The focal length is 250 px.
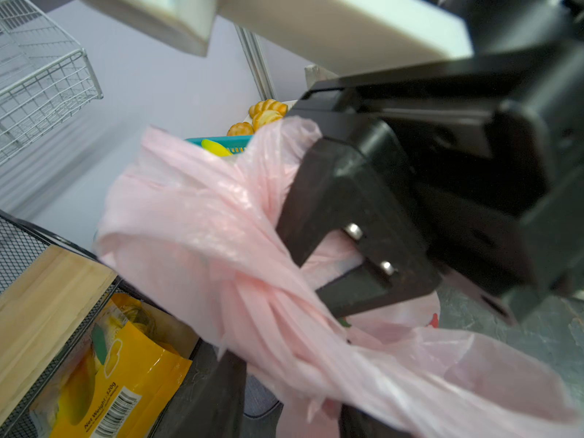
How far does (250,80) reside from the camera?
0.710 metres

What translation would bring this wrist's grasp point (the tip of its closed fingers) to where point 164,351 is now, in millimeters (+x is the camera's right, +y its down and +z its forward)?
(-136, 86, 171)

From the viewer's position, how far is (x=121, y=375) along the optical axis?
255 millimetres

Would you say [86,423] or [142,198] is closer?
[142,198]

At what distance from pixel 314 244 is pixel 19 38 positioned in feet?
1.604

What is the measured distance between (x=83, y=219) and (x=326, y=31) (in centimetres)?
52.8

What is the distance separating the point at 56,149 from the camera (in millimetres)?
382

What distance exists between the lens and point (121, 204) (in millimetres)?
65

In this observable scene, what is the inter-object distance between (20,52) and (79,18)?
108 mm

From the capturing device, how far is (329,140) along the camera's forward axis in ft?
0.230

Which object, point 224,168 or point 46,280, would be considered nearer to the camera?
point 224,168

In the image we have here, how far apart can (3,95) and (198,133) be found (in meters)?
0.387

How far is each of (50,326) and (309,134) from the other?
29.1 centimetres

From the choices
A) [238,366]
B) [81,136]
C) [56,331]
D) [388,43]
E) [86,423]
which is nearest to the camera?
[388,43]

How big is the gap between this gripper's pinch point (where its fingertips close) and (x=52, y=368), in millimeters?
235

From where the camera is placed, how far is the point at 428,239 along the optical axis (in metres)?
0.080

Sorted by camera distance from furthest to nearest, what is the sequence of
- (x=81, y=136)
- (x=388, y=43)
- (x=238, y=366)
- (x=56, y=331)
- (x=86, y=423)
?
(x=81, y=136) > (x=86, y=423) > (x=56, y=331) > (x=238, y=366) > (x=388, y=43)

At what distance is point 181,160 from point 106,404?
30.5 centimetres

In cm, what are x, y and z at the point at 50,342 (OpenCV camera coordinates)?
(-20.9, 10.0, 20.6)

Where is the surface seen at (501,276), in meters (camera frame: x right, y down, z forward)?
(0.055, 0.014, 0.067)

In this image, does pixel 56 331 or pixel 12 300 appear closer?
pixel 56 331

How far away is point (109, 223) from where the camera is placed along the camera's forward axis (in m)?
0.064

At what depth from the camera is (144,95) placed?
47.5 cm

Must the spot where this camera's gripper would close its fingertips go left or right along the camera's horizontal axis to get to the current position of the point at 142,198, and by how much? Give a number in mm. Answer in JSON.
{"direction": "left", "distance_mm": 37}

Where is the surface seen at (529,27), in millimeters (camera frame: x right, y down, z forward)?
(59, -45, 63)

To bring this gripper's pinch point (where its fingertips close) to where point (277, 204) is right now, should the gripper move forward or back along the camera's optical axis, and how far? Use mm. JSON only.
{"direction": "back", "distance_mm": 17}

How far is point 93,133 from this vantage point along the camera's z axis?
419 millimetres
